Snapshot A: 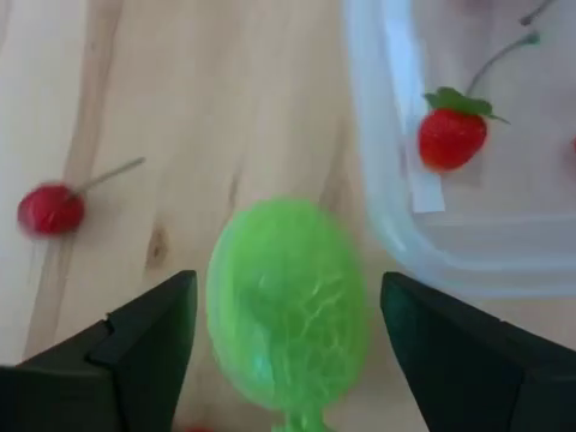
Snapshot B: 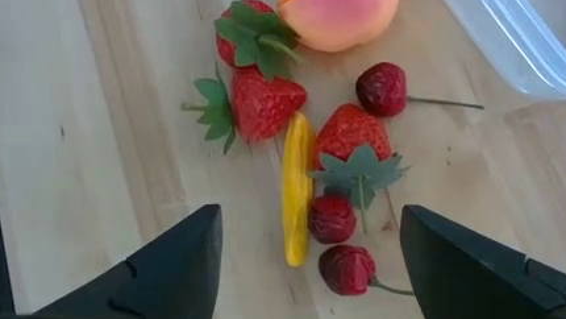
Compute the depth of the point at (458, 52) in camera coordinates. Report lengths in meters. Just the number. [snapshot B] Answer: 0.195
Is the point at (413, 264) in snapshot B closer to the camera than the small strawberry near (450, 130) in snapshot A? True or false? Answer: true
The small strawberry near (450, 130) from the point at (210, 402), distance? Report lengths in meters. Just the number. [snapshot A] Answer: 0.138
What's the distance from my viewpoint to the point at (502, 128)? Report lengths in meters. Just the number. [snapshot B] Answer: 0.188
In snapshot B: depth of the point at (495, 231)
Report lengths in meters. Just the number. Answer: 0.182
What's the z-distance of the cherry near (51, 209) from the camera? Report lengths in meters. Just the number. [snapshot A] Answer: 0.144
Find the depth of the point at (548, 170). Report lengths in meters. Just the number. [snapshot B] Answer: 0.182
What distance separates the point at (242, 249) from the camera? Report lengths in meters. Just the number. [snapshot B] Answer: 0.196
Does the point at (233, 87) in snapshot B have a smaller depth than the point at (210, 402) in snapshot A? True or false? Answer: false
